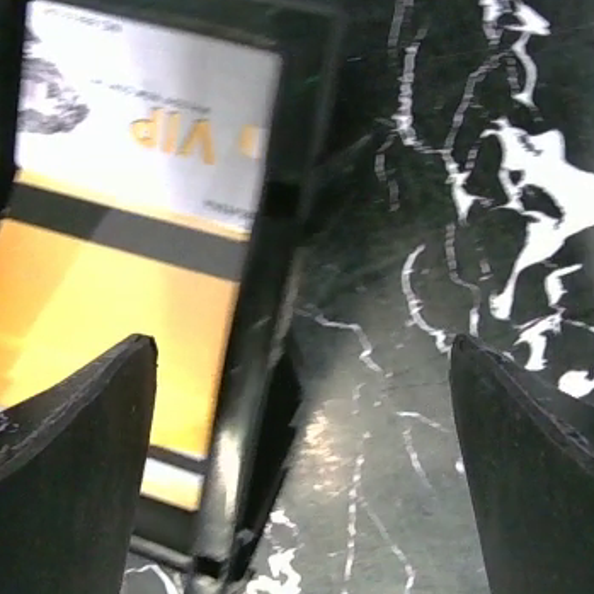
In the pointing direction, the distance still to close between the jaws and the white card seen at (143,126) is 7.9 cm.
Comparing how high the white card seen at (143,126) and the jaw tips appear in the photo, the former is higher.
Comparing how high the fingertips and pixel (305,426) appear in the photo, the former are higher.
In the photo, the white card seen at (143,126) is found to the left of the gripper.
